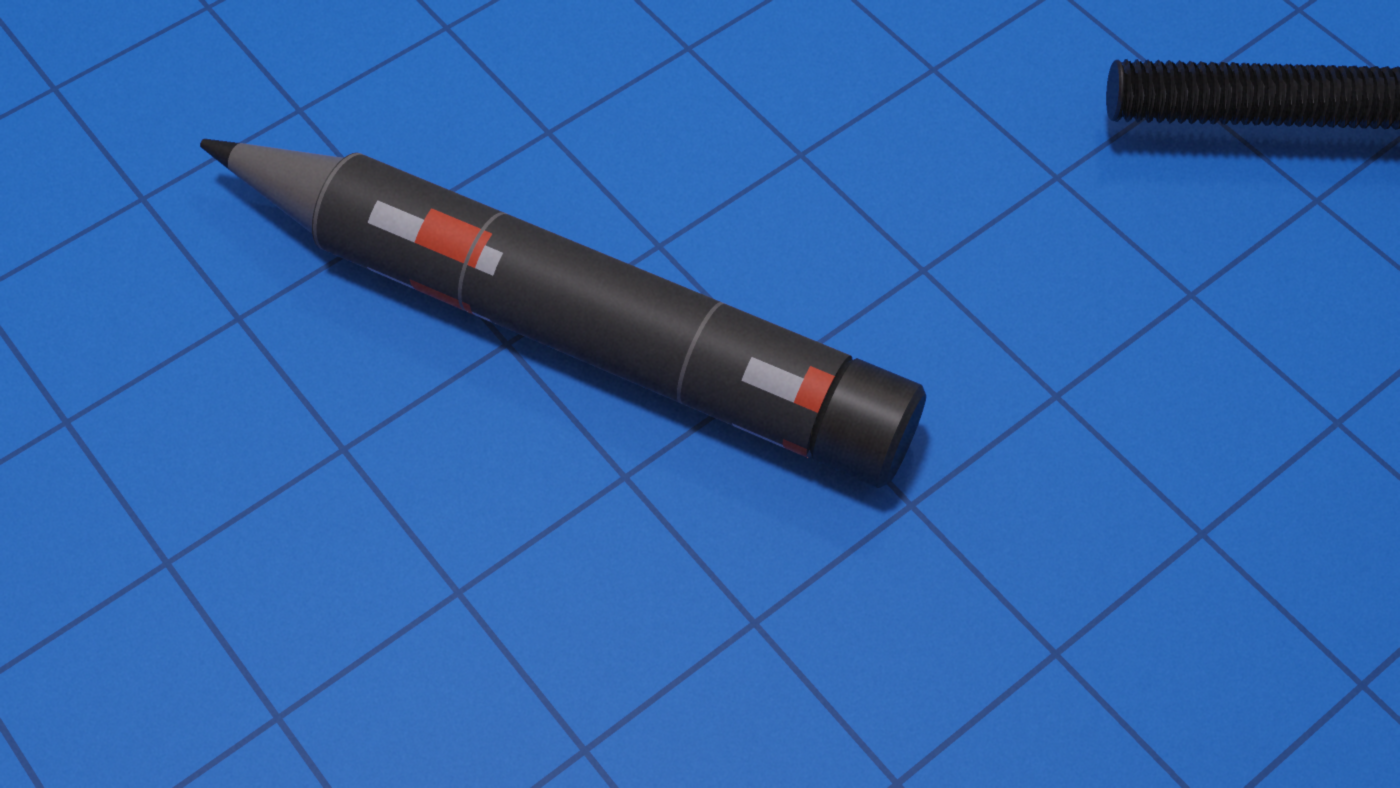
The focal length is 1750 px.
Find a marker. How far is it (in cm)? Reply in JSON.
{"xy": [594, 307], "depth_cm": 24.7}
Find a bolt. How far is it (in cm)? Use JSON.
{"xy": [1254, 94], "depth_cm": 27.1}
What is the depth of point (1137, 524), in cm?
24.7
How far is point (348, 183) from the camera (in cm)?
25.7
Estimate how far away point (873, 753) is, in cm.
22.9
